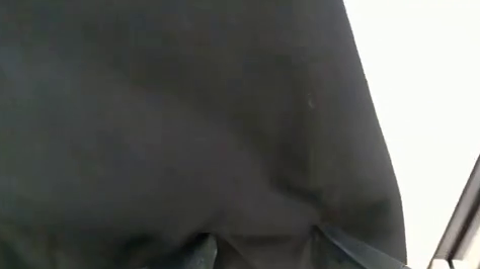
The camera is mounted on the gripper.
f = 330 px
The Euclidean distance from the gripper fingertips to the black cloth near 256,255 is 0.5 cm.
